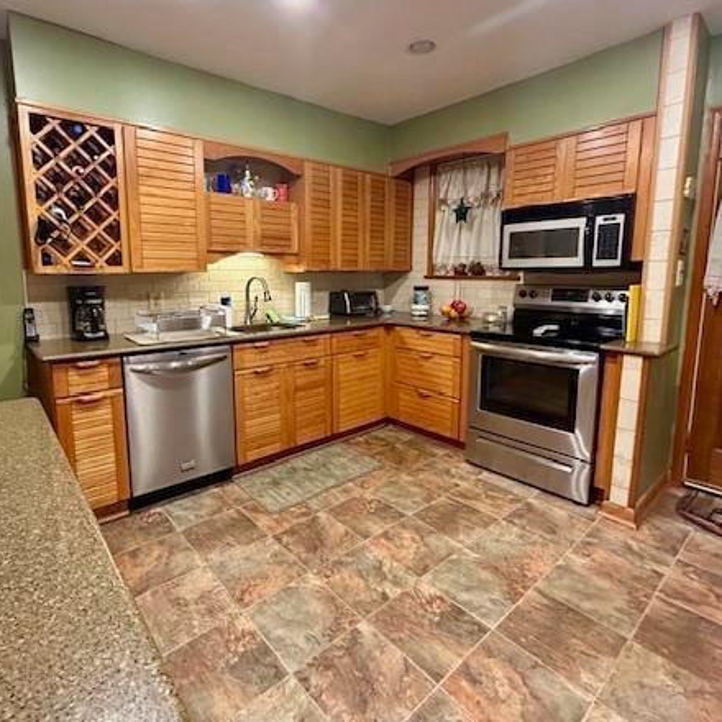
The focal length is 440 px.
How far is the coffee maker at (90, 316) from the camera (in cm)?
258.4
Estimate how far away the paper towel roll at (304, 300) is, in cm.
355.1
